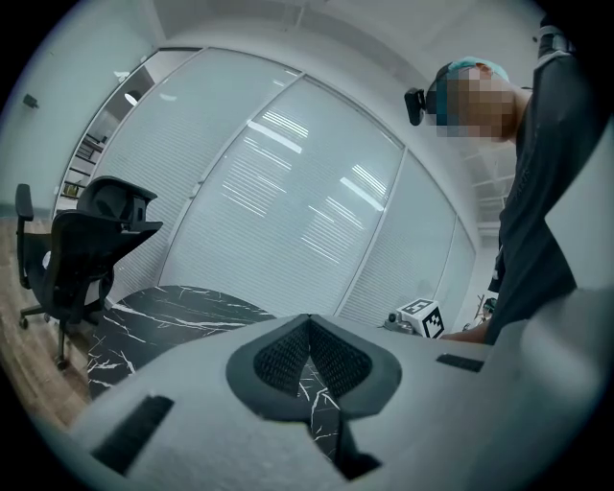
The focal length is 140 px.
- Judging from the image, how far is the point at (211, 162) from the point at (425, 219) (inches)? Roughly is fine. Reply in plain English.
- The 3D distance between the point at (211, 162) and the point at (425, 219) comes to 66 in.
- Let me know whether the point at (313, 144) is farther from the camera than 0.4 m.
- yes
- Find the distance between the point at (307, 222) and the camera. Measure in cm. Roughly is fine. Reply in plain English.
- The distance between the lens and the point at (307, 222) is 83 cm.
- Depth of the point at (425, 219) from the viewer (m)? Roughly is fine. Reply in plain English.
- The point at (425, 219) sits 1.09 m from the camera.
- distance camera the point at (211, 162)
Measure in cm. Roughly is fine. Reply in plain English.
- From the viewpoint of this photo, the point at (211, 162) is 67 cm away.
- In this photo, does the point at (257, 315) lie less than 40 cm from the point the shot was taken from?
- no
